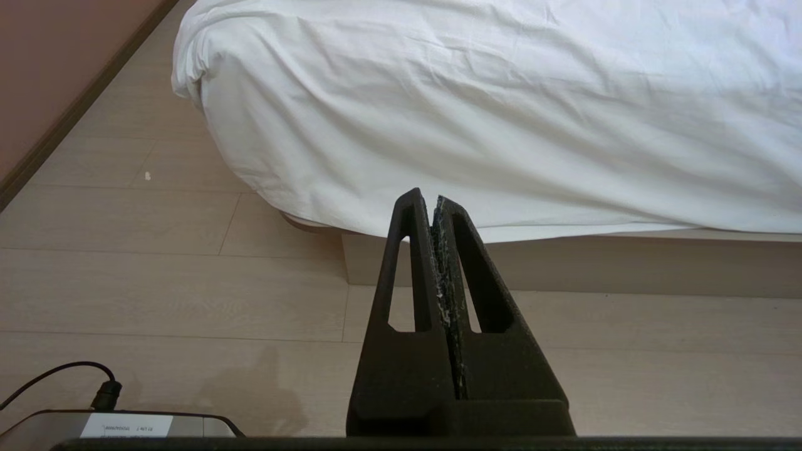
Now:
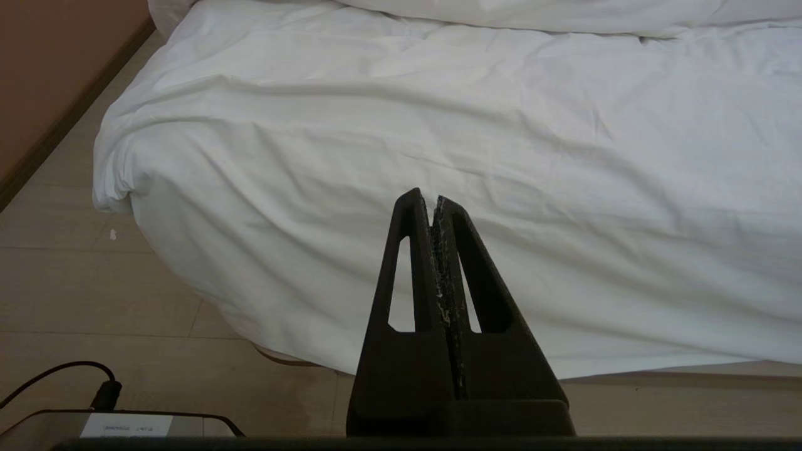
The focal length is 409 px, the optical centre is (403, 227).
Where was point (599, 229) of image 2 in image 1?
[550, 91]
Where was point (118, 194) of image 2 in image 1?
[195, 74]
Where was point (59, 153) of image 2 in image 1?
[94, 111]
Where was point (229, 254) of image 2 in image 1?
[276, 124]
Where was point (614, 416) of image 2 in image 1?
[586, 316]
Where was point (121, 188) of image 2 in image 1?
[198, 67]
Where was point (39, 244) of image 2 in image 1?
[83, 183]
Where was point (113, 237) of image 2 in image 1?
[147, 177]
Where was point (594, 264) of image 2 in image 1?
[549, 124]
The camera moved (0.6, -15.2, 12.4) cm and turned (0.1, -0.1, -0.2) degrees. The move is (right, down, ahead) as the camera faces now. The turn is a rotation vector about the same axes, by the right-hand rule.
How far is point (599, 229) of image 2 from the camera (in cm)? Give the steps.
In image 1: (550, 91)
Lens distortion: small
Without the rotation = (550, 91) rotated by (-0.1, 0.1, 0.2) degrees = (551, 92)
Shift in y = 92 − 229 = -137 px
Pixels from centre = 92 − 227 = -135 px
Depth = (focal length × move down − pixels from centre × move ahead) / shift = (409 × (-15.2) − (-135) × 12.4) / (-137) = (-6216.8 − (-1674)) / (-137) = -4542.8 / (-137) = 33.2 cm
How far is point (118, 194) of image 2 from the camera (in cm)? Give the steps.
In image 1: (195, 74)
Lens distortion: small
Without the rotation = (195, 74) rotated by (-0.1, 0.1, 0.2) degrees = (197, 74)
Shift in y = 74 − 194 = -120 px
Pixels from centre = 74 − 227 = -153 px
Depth = (focal length × move down − pixels from centre × move ahead) / shift = (409 × (-15.2) − (-153) × 12.4) / (-120) = (-6216.8 − (-1897.2)) / (-120) = -4319.6 / (-120) = 36.0 cm
